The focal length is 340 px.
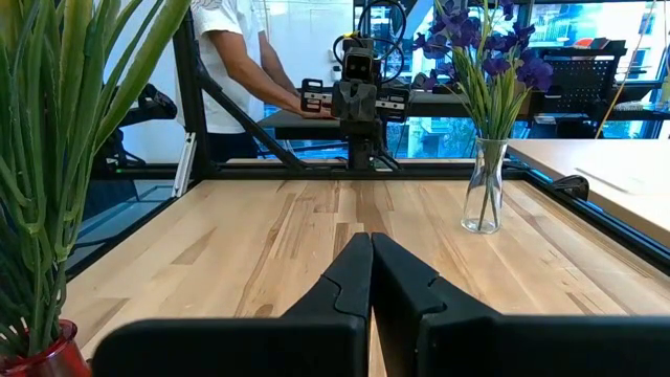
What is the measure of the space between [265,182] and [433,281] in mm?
716

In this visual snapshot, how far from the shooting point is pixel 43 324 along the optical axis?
14.8 cm

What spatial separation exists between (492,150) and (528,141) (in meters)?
0.805

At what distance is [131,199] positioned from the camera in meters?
0.707

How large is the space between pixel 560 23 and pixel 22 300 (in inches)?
134.50

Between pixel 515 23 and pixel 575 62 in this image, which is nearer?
pixel 515 23

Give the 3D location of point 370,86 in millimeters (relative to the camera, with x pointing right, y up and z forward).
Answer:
(48, 170, 553)

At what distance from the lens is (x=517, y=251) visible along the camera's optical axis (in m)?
0.468

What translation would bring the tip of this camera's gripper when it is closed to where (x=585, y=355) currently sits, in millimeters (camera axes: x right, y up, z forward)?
(15, 1, -73)

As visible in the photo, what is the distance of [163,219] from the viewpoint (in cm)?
58.2

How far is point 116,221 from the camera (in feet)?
1.853

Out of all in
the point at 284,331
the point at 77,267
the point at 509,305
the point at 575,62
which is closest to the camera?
the point at 284,331

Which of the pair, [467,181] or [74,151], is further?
[467,181]

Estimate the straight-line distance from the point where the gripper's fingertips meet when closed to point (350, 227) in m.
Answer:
0.438

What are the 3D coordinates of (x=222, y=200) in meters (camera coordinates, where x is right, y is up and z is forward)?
(-0.230, -0.018, 0.666)

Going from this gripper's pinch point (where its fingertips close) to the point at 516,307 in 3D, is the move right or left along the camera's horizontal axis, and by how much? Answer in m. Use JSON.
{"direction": "right", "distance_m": 0.177}

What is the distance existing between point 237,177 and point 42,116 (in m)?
0.676

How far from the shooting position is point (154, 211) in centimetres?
61.3

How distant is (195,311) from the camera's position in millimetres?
361

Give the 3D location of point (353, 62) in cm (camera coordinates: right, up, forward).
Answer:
(2.2, 21.8, 57.6)

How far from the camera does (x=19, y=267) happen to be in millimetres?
135

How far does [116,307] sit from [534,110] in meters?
2.545

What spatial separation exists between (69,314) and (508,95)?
0.590m

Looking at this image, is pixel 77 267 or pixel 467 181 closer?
pixel 77 267

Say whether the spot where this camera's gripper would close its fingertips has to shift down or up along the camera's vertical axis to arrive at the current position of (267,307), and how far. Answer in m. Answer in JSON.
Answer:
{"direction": "down", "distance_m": 0.107}

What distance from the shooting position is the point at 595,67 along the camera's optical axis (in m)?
2.147

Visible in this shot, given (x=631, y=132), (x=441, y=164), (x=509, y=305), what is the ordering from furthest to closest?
(x=631, y=132) > (x=441, y=164) > (x=509, y=305)
